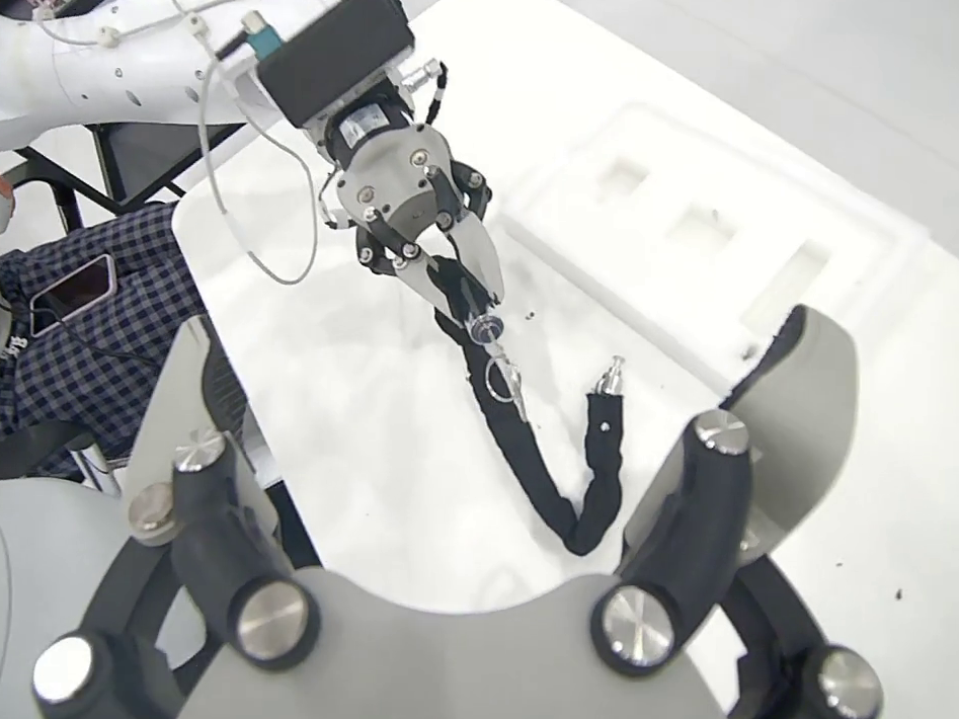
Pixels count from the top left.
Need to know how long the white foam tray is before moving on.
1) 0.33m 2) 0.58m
1)
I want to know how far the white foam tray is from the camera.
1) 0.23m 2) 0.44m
2)
